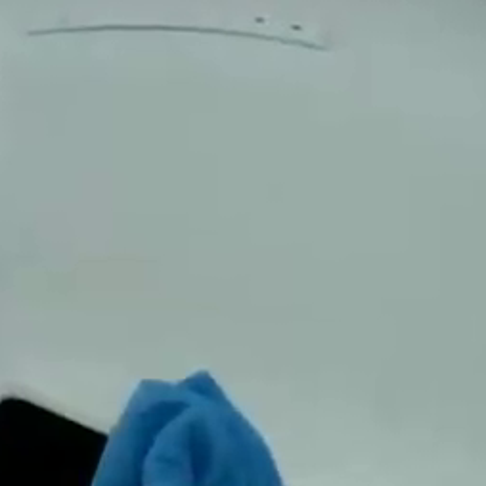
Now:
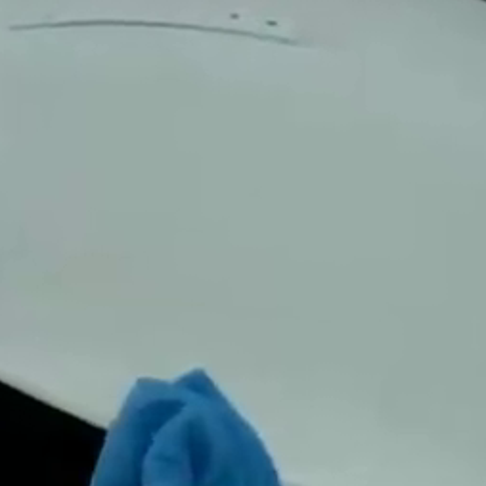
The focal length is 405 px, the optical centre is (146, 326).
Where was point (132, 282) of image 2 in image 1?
[145, 291]
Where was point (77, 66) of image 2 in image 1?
[83, 72]
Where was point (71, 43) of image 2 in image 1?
[77, 49]
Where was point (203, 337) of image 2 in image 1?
[217, 347]
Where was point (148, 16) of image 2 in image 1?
[153, 21]
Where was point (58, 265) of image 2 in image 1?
[69, 274]
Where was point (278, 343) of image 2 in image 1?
[292, 351]
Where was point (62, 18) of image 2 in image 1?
[67, 24]
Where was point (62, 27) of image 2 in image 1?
[67, 34]
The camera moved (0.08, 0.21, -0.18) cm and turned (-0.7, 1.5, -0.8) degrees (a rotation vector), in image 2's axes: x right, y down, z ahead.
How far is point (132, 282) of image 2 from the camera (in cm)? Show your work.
Same point in image 1: (145, 291)
Lens distortion: small
Corrected for the turn = (145, 291) rotated by (0.7, -1.5, 0.8) degrees = (135, 286)
Parallax in y = 286 - 282 = 4 px, too small to triangulate
Depth by eye ≈ 17.5 cm
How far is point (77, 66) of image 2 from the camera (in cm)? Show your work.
Same point in image 1: (83, 72)
Lens distortion: too large to triangulate
Depth by eye ≈ 26.6 cm
